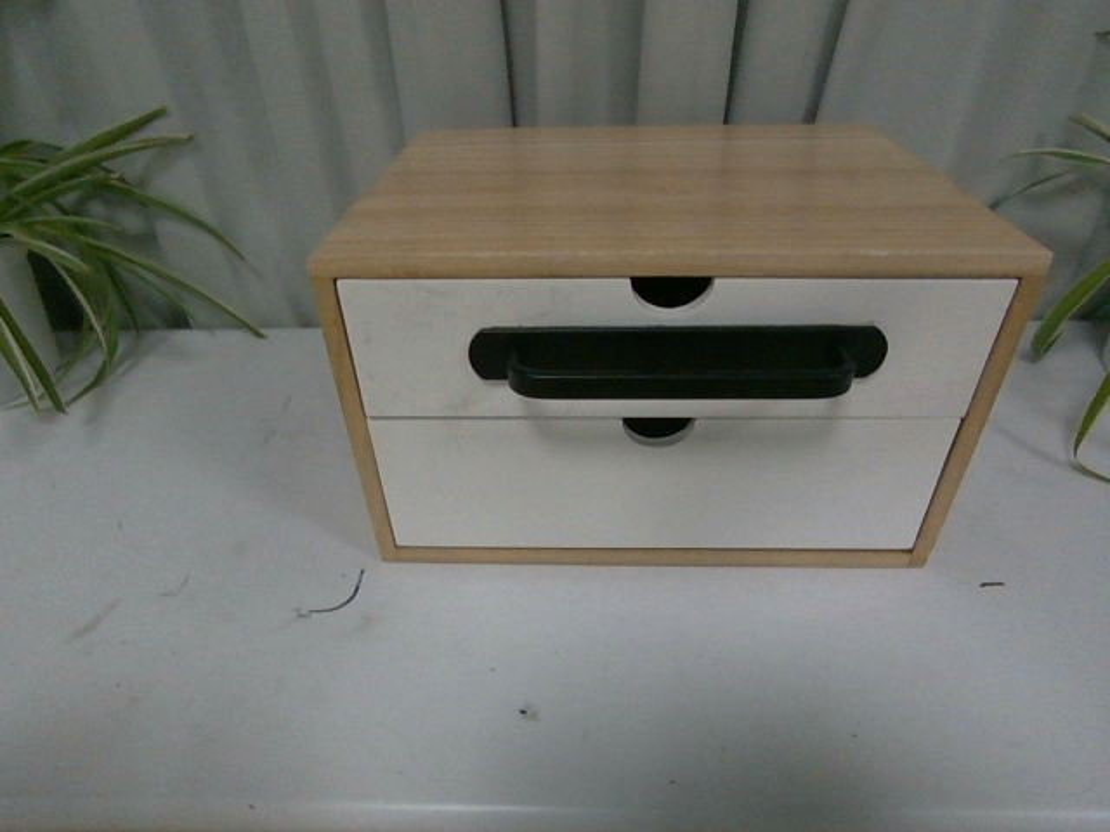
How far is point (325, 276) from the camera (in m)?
0.324
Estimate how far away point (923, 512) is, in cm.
39.8
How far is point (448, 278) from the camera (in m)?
0.321
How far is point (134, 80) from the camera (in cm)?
55.4
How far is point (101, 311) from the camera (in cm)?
62.3
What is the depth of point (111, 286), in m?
0.651
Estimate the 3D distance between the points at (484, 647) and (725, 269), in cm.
24.6
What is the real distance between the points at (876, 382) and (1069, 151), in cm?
39.3
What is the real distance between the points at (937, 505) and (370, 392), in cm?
32.8
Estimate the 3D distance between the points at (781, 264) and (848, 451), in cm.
11.5
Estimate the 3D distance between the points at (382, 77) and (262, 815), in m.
0.526
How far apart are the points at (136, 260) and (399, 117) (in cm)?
29.1
